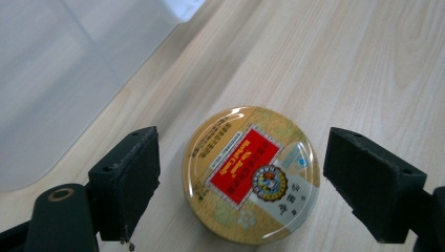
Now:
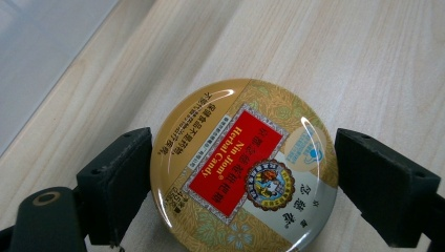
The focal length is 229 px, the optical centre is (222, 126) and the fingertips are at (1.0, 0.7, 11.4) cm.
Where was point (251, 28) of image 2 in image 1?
[257, 71]
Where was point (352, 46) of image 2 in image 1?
[334, 87]
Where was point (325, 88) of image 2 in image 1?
[314, 117]
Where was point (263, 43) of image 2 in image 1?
[267, 81]
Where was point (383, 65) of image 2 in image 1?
[358, 102]
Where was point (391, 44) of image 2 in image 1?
[364, 87]
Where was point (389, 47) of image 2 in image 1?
[363, 89]
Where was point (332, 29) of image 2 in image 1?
[319, 74]
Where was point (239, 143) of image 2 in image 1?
[247, 152]
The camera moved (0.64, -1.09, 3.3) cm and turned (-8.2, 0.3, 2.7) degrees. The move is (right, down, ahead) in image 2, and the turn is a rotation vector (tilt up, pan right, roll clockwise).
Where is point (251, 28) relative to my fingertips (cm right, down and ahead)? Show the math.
Same point in image 1: (257, 71)
Lens distortion: small
Corrected for the turn = (257, 71) rotated by (8.2, -0.3, -2.7) degrees = (254, 33)
Disparity in y = 33 - 28 = 5 px, too small to triangulate
Depth by eye ~ 12.6 cm
Right of the camera = (x - centre x) * depth / focal length = (251 - 222) * 12.6 / 229 = 1.6 cm
Down from the camera = (y - centre y) * depth / focal length = (28 - 126) * 12.6 / 229 = -5.4 cm
From the fingertips = (right, down, depth) - fingertips = (1.6, -5.4, 12.6) - (1.0, 0.7, 11.4) = (0.6, -6.1, 1.2) cm
Between the fingers? no
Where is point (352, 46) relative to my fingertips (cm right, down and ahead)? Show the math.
Same point in image 1: (334, 87)
Lens distortion: small
Corrected for the turn = (334, 87) rotated by (8.2, -0.3, -2.7) degrees = (334, 47)
Disparity in x = 334 - 352 = -18 px
Pixels from centre = 334 - 222 = 112 px
Depth = (focal length * move right - pixels from centre * move ahead) / disparity = (229 * 0.64 - 112 * 3.3) / (-18) = (146.56 - 369.6) / (-18) = -223.04 / (-18) = 12.4 cm
Right of the camera = (x - centre x) * depth / focal length = (352 - 222) * 12.4 / 229 = 7.0 cm
Down from the camera = (y - centre y) * depth / focal length = (46 - 126) * 12.4 / 229 = -4.3 cm
From the fingertips = (right, down, depth) - fingertips = (7.0, -4.3, 12.4) - (1.0, 0.7, 11.4) = (6.0, -5.0, 1.0) cm
Between the fingers? no
